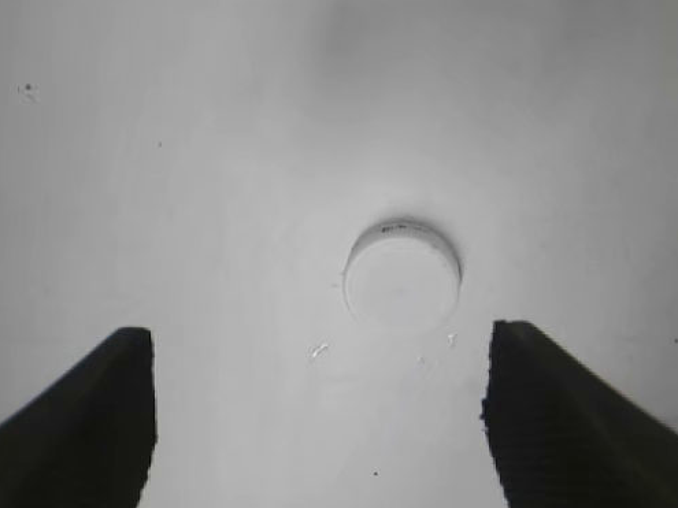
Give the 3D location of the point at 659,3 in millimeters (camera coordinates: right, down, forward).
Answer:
(92, -72, 193)

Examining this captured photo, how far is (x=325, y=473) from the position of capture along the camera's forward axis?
0.902ft

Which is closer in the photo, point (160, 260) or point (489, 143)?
point (489, 143)

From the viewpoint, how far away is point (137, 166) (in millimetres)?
239

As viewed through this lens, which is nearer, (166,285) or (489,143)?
(489,143)

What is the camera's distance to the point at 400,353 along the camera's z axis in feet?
0.819

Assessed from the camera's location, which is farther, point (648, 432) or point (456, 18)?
point (456, 18)

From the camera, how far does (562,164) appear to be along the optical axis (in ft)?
0.705

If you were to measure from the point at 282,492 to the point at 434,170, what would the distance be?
15.0 cm

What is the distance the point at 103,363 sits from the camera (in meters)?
0.101

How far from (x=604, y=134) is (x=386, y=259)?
8.0 cm

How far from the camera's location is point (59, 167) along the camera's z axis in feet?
0.800

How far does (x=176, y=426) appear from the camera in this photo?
10.97 inches

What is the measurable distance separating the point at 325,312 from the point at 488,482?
0.303 feet

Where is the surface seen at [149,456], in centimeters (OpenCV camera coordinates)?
(-3.3, 3.5, 11.9)

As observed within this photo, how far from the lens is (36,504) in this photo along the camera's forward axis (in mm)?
76

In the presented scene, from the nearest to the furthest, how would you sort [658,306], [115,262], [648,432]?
1. [648,432]
2. [658,306]
3. [115,262]

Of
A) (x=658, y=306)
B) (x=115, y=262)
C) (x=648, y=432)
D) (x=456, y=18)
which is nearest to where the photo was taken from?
(x=648, y=432)

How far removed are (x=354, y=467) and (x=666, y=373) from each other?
12.1 centimetres

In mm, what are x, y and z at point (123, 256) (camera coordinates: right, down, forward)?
(-81, 1, 253)

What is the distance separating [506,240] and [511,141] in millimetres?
34

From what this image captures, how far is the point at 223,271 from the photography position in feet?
0.816

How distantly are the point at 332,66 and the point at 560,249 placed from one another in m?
0.097
